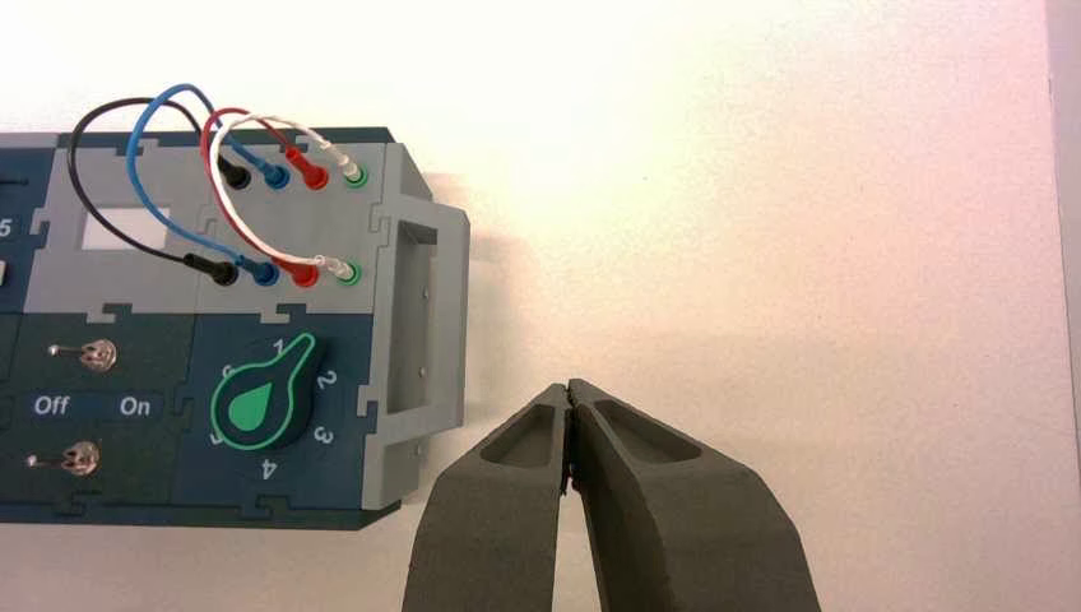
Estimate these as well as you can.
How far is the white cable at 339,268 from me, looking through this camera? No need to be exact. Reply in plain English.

From the lens, the white cable at 339,268 is about 279 mm away.

